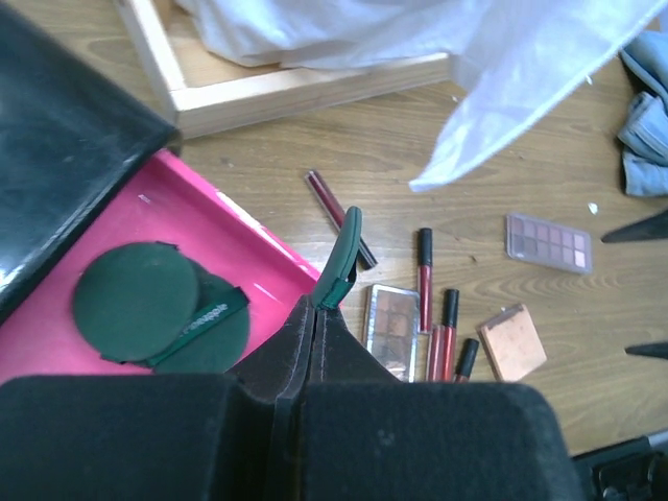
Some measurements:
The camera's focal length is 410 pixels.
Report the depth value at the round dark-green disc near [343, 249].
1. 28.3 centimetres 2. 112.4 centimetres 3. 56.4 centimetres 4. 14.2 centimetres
4

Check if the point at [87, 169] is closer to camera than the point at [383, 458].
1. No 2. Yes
1

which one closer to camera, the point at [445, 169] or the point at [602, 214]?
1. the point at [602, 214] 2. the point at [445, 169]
2

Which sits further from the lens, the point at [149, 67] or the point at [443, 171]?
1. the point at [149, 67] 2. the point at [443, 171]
1

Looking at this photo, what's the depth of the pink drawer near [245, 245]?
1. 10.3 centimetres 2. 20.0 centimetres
2

